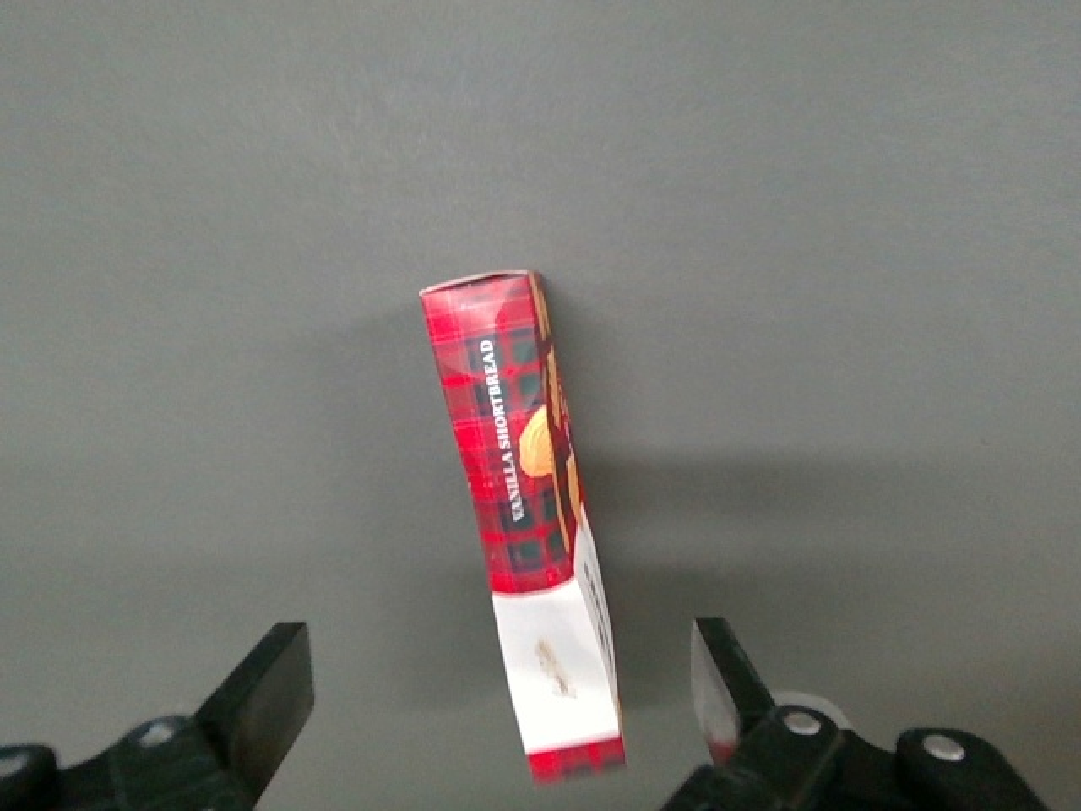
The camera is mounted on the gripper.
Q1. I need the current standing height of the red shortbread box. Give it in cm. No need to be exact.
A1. 10

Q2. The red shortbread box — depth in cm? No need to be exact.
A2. 24

